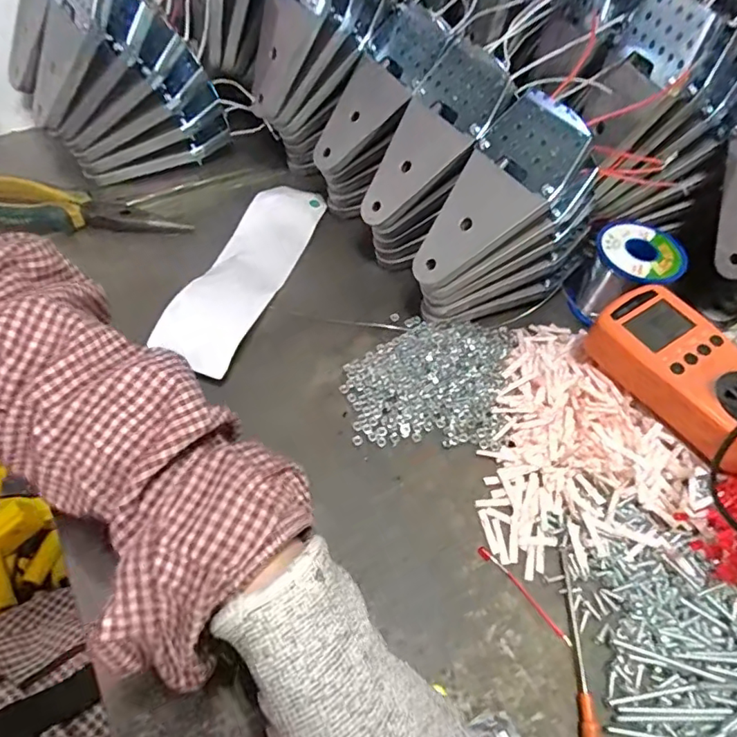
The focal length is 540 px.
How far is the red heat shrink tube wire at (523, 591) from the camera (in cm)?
31.9
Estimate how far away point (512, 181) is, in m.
0.361
